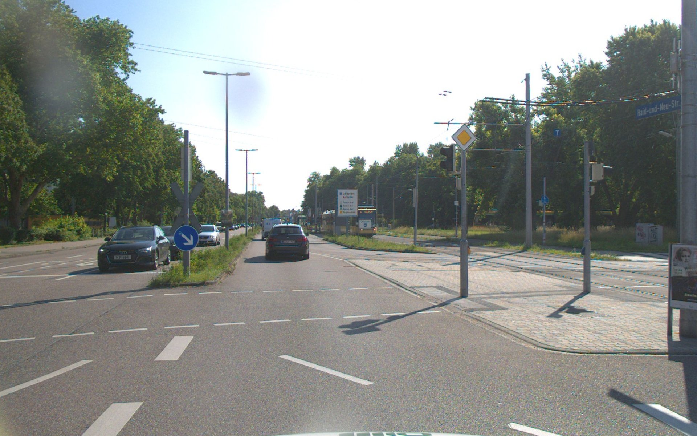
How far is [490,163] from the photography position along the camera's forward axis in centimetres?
6122

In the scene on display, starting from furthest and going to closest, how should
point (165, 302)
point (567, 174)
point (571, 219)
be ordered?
point (571, 219) → point (567, 174) → point (165, 302)

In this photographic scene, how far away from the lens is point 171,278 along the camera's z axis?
536 inches

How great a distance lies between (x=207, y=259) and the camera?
59.3 ft

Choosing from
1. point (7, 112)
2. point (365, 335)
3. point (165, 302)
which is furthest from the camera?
point (7, 112)

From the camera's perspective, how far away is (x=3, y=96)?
33433 mm

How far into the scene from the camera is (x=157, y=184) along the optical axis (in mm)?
79119

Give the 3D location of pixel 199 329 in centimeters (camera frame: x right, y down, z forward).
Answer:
(-217, 153, 819)

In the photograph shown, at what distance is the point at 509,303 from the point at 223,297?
5602mm

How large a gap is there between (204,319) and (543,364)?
5.19m

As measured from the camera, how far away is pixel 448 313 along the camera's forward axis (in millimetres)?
9907

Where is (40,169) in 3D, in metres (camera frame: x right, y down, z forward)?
(-24.79, -3.35, 46.32)

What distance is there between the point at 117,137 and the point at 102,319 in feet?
149

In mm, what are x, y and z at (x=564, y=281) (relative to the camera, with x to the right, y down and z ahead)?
(5882, 1779, 16402)

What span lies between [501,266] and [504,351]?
52.0ft

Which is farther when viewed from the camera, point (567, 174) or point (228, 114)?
point (567, 174)

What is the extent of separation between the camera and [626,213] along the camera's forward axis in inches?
2767

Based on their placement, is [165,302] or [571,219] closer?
[165,302]

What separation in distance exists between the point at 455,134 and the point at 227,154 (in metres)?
19.2

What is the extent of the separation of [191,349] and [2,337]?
2830 mm

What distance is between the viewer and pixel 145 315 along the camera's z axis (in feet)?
31.0

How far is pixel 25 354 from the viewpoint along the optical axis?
22.5ft
